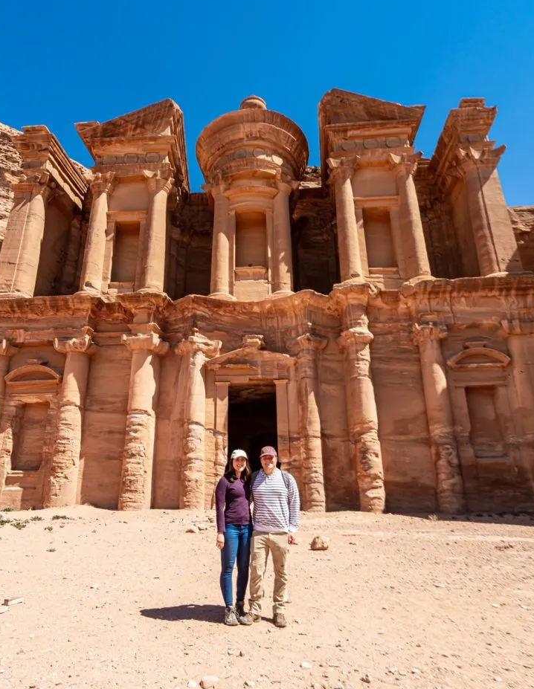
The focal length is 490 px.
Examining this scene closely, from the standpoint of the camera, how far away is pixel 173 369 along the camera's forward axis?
15009mm

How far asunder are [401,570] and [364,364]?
23.6ft

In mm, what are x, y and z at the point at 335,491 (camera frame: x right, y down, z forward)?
(1862, 3971, 13339)

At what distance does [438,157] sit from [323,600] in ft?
58.5

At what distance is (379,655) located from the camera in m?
4.40

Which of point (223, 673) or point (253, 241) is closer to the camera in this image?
point (223, 673)

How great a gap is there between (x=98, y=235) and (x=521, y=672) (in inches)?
649

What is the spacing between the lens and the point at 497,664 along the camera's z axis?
4193 millimetres

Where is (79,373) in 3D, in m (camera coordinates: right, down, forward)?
(-5.55, 0.85, 14.66)

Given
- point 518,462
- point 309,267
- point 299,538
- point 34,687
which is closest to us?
point 34,687

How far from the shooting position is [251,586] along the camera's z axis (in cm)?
542

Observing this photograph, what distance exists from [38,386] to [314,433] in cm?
841

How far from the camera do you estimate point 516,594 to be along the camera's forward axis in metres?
6.24

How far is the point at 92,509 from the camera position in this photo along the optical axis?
43.1ft

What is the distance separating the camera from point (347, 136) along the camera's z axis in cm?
1763

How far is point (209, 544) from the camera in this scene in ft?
30.6

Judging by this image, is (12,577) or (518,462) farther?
(518,462)

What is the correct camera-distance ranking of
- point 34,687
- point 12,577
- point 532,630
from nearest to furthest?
1. point 34,687
2. point 532,630
3. point 12,577

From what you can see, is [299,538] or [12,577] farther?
[299,538]

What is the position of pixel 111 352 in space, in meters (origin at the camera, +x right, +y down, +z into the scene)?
(-4.80, 0.25, 15.32)

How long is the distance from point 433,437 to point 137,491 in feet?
26.6

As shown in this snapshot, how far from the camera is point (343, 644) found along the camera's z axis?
467 cm

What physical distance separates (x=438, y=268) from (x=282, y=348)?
774 cm
